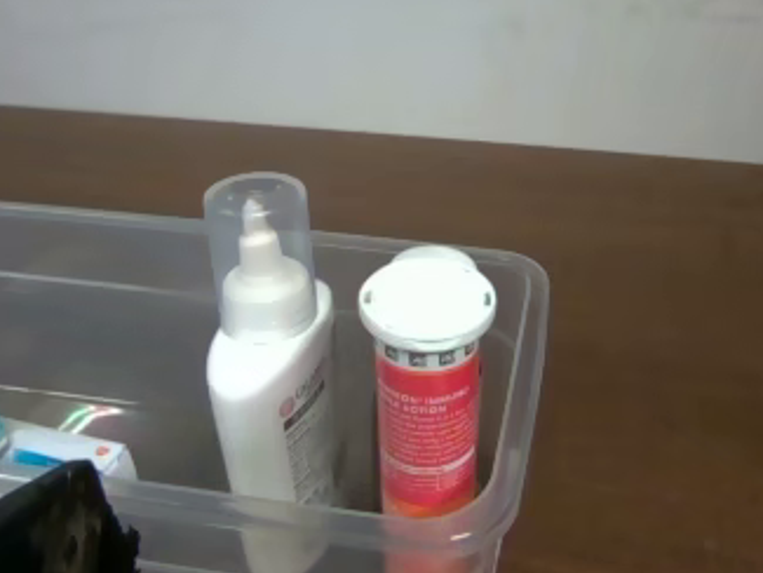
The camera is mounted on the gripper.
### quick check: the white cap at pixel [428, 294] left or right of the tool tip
Looks like left.

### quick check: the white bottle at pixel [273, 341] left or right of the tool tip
Looks like left.

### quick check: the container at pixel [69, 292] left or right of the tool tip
Looks like left.

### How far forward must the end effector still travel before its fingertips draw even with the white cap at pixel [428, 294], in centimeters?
The white cap at pixel [428, 294] is 9.7 centimeters ahead.

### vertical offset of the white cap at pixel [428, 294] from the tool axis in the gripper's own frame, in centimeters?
For the arm to point straight at the white cap at pixel [428, 294], its up/down shift in the gripper frame is 2.6 centimeters down.

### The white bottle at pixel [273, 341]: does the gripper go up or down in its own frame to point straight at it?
In the gripper frame, the vertical direction toward the white bottle at pixel [273, 341] is down.

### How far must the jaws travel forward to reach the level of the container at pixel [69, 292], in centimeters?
Roughly 21.4 centimeters.

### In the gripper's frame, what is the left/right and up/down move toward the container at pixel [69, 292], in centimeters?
The in-plane displacement from the gripper axis to the container at pixel [69, 292] amounts to 17.7 centimeters to the left and 9.3 centimeters down.

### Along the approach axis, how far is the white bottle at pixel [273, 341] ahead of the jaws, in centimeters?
About 12.8 centimeters, forward only.

